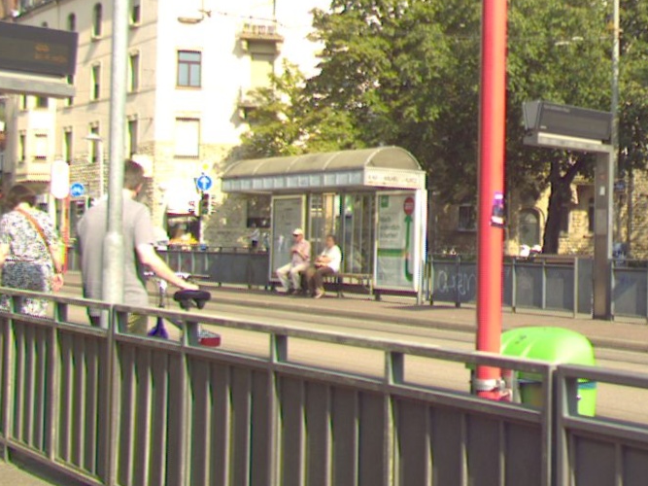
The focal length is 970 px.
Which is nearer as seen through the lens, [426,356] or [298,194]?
[426,356]

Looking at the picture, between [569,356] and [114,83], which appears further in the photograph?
[569,356]

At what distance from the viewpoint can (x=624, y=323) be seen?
14.7 meters

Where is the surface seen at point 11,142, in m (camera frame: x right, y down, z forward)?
(-19.99, -6.57, 69.53)

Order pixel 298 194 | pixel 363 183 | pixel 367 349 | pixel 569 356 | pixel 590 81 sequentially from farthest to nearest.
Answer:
pixel 590 81 > pixel 298 194 > pixel 363 183 > pixel 367 349 > pixel 569 356

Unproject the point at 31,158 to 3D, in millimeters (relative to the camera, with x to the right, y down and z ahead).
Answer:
(-17185, -5031, 63684)

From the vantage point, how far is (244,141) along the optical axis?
156 feet

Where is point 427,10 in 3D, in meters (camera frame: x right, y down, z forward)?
(3.65, -7.96, 33.79)

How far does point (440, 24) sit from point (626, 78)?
8725 mm

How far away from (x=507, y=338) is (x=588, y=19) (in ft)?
60.9

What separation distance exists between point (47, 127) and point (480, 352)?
54979 millimetres

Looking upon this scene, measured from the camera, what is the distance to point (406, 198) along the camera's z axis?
18470mm

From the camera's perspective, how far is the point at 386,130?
32.0m

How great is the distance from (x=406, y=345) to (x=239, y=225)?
39.4m

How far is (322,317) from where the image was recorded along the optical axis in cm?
1750

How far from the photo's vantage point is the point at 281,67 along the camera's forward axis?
4787 cm

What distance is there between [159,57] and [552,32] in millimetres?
27518

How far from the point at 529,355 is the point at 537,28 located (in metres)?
17.3

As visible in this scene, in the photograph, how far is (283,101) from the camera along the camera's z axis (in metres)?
52.1

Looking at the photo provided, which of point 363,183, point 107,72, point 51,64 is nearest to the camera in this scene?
point 107,72

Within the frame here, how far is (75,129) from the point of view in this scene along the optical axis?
6074 centimetres

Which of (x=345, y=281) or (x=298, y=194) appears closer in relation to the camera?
(x=345, y=281)

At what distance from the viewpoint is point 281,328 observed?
16.1 metres
